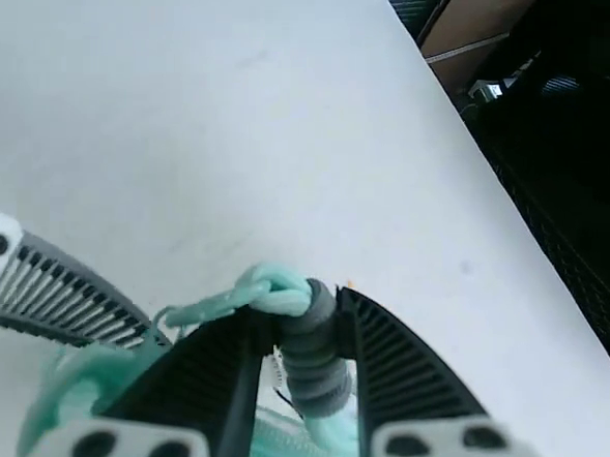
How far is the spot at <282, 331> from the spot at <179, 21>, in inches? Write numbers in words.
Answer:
Fourteen inches
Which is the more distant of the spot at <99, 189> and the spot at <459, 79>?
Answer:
The spot at <459, 79>
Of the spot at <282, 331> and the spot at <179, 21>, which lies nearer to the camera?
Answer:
The spot at <282, 331>
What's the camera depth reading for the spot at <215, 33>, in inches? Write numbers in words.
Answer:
Sixteen inches
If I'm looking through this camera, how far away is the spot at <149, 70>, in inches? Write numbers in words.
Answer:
Fourteen inches
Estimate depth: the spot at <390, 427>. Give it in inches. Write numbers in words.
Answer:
Three inches
